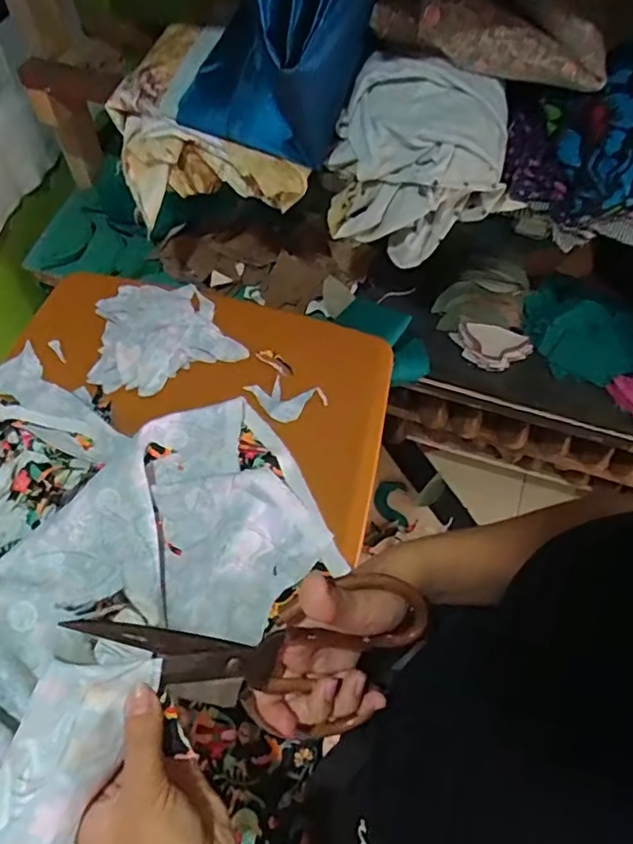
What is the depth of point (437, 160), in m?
0.605
